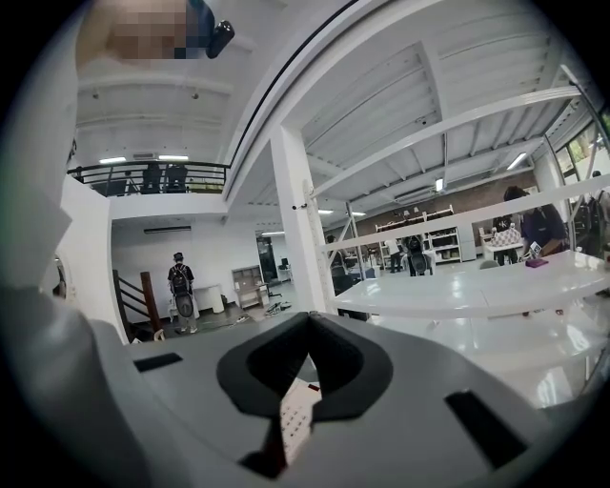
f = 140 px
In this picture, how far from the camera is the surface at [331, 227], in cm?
roughly 475.3 centimeters
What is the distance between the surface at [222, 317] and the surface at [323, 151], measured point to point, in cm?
roughly 394.9 centimeters
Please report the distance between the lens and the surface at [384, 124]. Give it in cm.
roughly 148.6 centimeters
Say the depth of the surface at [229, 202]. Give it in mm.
roughly 2755 millimeters
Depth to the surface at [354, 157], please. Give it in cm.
roughly 226.8 centimeters
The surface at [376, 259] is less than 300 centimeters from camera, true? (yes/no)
no
